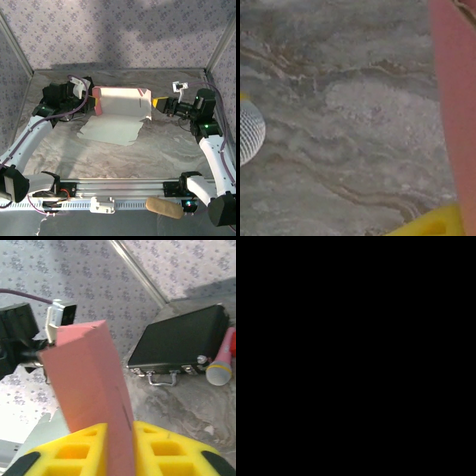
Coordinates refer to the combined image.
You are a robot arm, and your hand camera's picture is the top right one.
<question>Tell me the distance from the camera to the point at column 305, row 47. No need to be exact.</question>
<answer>40 cm</answer>
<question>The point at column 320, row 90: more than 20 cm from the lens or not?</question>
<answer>yes</answer>
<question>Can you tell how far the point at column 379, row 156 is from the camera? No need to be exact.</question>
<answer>38 cm</answer>
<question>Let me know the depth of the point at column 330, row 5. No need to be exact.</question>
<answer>43 cm</answer>
